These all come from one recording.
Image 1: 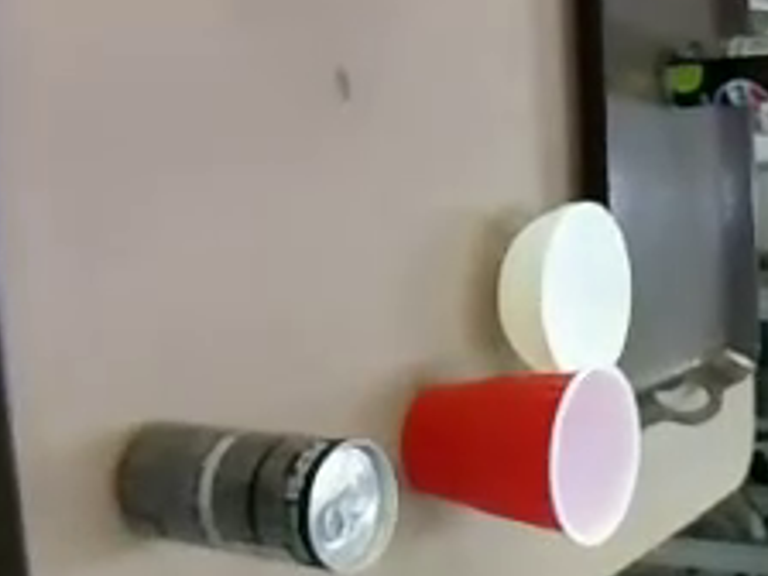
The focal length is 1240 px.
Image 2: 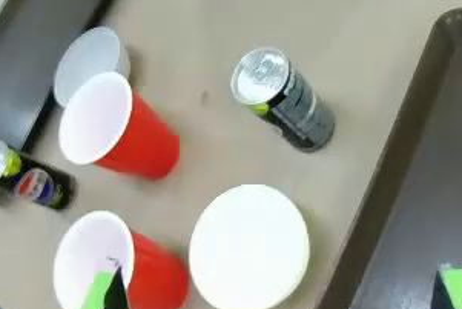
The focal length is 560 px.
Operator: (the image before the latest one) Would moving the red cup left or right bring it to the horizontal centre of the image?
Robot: left
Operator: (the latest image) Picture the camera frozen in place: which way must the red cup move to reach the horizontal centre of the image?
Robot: right
